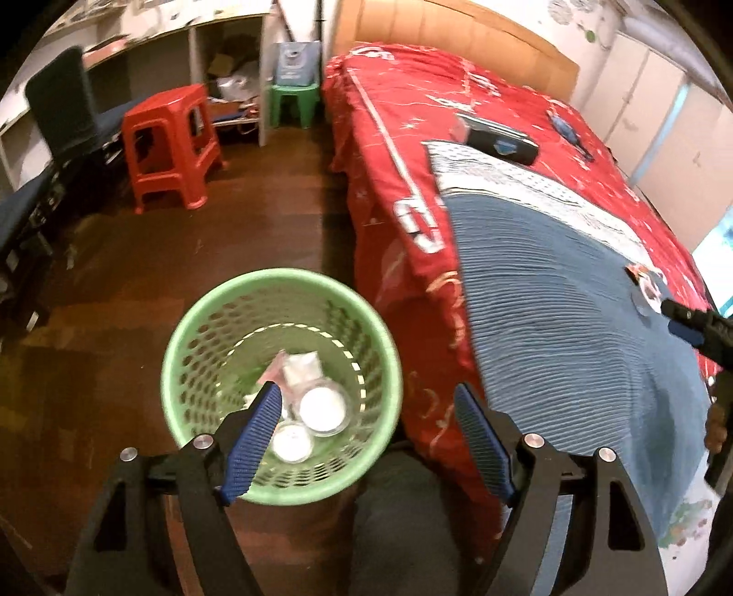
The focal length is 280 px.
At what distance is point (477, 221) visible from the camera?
0.305 metres

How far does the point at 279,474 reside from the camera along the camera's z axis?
299mm

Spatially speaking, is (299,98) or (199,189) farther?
(299,98)

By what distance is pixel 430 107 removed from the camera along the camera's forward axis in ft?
1.800

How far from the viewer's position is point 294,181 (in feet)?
3.624

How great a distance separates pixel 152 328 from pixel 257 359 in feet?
1.595

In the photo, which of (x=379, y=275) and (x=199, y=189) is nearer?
(x=379, y=275)

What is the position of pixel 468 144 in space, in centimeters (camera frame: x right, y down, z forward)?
(19.1, -31.0, 43.3)

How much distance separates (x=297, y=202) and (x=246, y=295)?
80.9 centimetres

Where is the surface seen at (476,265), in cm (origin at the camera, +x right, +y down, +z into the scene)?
(11.4, -4.8, 27.3)

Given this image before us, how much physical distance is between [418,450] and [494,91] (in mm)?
1620

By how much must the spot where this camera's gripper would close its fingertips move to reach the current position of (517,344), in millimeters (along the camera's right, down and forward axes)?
(135, -6, 93)

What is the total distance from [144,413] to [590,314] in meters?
0.933

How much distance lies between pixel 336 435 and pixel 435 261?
0.318 metres

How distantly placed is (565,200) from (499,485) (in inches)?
22.76

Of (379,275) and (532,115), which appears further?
(532,115)

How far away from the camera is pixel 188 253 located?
0.824 metres

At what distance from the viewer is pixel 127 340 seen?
2.056 ft

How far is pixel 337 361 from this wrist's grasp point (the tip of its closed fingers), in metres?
0.352

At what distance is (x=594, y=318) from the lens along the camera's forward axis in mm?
234

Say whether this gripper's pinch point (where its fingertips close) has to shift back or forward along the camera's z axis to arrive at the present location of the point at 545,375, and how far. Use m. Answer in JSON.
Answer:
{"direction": "forward", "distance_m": 0.068}

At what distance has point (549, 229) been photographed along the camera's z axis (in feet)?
1.055

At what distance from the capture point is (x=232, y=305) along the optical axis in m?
0.341

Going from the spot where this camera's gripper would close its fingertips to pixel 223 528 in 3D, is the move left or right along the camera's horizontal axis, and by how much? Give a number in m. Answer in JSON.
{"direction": "left", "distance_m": 0.030}

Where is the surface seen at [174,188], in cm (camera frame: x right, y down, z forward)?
(-75.0, -48.4, 84.2)

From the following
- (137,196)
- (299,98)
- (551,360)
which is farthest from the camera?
(299,98)

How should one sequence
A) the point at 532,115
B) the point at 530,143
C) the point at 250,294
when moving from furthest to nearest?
the point at 532,115
the point at 530,143
the point at 250,294
